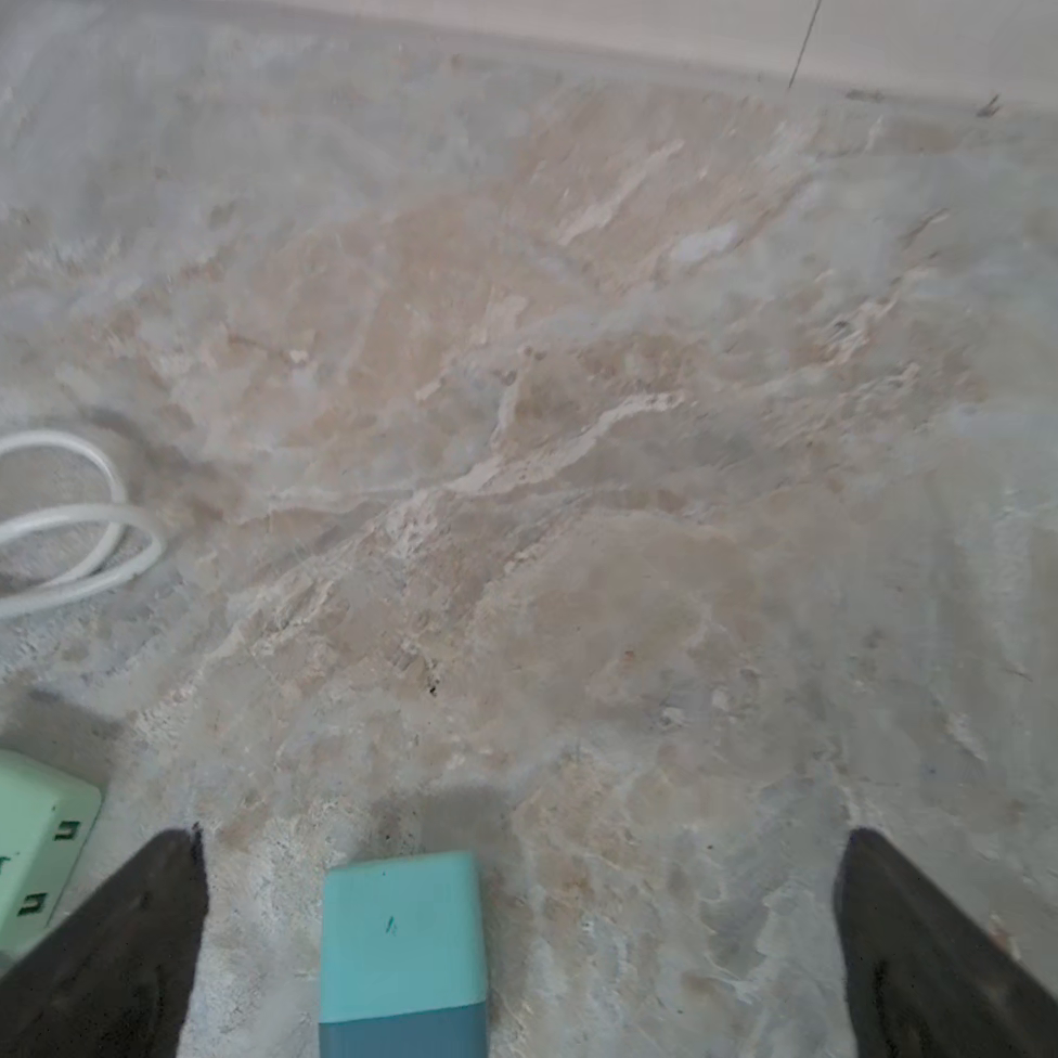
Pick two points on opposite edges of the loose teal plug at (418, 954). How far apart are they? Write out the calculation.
Real span ≈ 4.2 cm
Opposite edges: (320, 954), (486, 954)
Apparent span = 486 − 320 = 166 px
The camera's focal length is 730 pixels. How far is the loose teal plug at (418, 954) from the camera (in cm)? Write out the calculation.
Distance from the camera = focal length × real span / apparent span = 730 × 4.2 / 166 = 18.5 cm
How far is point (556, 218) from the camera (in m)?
0.314
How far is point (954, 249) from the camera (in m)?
0.300
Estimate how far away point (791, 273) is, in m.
0.298
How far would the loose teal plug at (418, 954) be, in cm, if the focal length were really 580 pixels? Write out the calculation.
Distance from the camera = focal length × real span / apparent span = 580 × 4.2 / 166 = 14.7 cm
